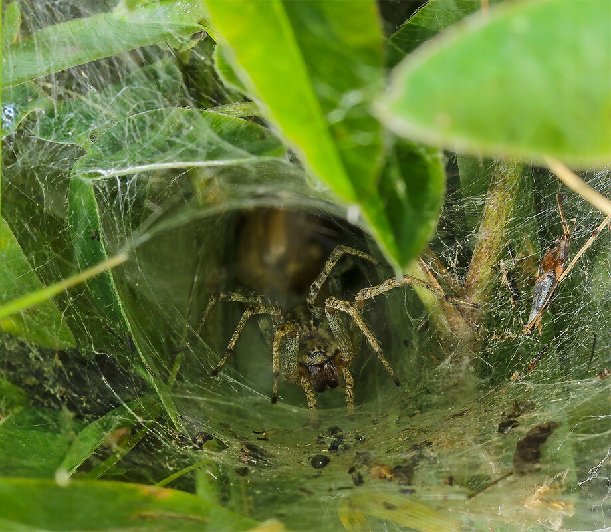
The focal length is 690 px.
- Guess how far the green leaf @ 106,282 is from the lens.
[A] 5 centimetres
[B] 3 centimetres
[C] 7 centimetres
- C
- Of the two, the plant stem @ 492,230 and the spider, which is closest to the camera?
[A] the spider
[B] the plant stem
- B
